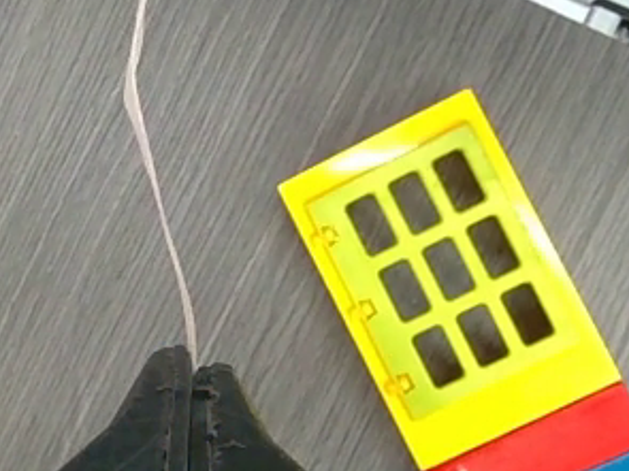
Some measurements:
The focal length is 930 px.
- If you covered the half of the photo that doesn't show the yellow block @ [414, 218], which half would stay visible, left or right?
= right
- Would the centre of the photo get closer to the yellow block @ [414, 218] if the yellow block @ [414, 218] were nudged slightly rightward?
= no
